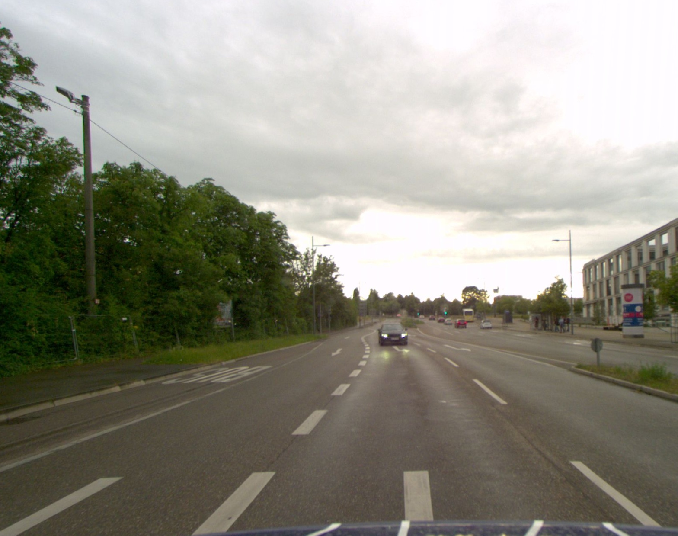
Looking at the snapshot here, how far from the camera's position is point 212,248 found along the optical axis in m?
32.6

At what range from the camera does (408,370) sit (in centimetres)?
1208

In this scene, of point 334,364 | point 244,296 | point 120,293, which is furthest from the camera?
point 244,296

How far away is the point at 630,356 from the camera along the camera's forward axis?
1542 cm

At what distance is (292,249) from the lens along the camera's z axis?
138 ft

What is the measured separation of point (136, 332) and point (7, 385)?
308 inches

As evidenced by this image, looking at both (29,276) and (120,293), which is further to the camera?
(120,293)

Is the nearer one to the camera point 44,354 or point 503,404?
point 503,404

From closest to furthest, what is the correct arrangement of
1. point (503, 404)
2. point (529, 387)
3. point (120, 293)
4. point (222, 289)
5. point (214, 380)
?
point (503, 404)
point (529, 387)
point (214, 380)
point (120, 293)
point (222, 289)

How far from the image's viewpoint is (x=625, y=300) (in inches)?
1053

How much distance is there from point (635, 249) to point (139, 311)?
7084cm

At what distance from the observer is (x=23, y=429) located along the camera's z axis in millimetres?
8100

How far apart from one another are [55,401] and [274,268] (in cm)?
3006

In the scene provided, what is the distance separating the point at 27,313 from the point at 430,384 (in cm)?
1429

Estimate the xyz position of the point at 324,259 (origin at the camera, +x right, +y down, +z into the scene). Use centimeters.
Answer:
(-168, -110, 6585)

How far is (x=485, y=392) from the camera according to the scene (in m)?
7.88

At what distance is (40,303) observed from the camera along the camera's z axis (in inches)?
627

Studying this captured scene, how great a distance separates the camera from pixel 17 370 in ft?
47.4

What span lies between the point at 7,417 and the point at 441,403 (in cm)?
847

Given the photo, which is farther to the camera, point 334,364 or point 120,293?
point 120,293

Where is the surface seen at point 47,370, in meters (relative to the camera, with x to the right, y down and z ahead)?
(-10.06, 3.76, 15.59)

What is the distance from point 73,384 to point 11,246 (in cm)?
953

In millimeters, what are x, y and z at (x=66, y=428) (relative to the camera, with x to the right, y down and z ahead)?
(-4877, 2978, 7838)
